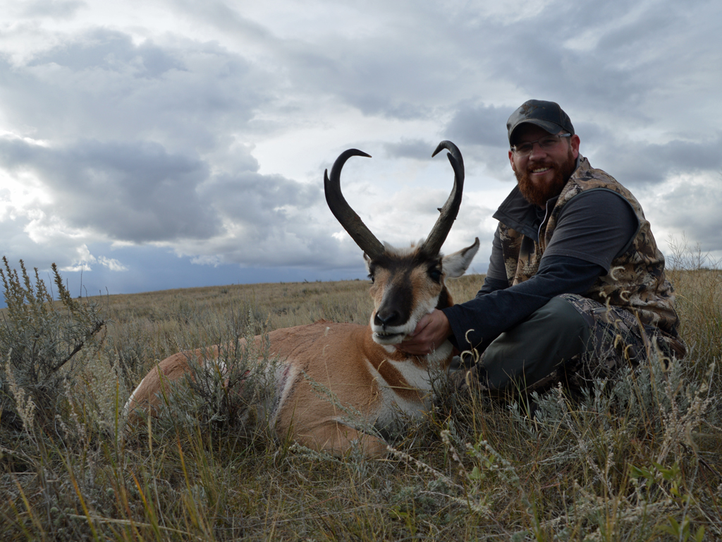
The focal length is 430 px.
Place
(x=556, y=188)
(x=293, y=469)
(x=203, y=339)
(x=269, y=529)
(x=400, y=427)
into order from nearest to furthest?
(x=269, y=529)
(x=293, y=469)
(x=400, y=427)
(x=556, y=188)
(x=203, y=339)

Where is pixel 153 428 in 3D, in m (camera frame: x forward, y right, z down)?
(3.33, -1.60, 1.21)

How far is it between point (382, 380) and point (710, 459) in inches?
84.3

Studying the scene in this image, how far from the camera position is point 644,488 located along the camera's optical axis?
218 cm

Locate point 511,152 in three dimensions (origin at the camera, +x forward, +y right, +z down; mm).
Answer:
(4859, 1695, -1337)

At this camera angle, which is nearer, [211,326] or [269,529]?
[269,529]

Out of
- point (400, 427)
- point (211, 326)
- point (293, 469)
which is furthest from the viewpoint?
point (211, 326)

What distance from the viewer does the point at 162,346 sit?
705 centimetres

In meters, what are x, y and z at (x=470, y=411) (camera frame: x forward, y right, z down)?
(3.32, 0.84, 1.08)

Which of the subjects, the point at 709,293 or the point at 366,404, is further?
the point at 709,293

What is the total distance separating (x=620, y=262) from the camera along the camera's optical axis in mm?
3773

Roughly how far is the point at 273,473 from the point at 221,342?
4.78ft

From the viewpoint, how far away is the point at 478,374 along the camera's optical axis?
11.7 ft

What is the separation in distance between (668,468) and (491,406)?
49.7 inches

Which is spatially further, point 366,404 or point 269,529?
point 366,404

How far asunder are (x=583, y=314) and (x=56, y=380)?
4245 millimetres

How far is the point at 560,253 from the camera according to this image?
3.53 metres

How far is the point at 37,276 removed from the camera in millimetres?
4293

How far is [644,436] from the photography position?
2.41 m

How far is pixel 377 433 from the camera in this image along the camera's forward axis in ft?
9.95

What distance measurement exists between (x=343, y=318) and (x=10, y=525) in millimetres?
7079

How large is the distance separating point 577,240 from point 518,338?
3.13 feet

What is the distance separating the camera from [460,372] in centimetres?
354
